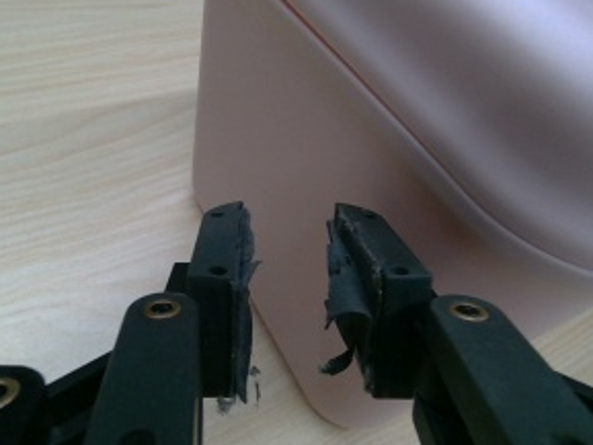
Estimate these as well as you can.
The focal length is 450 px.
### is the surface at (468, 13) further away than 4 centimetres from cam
Yes.

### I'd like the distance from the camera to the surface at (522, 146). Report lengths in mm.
93 millimetres.

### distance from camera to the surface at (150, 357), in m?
0.06 metres.

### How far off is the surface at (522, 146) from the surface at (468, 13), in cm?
3 centimetres.

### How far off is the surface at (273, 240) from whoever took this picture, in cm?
17 centimetres.

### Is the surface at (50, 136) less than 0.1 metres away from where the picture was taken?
No.

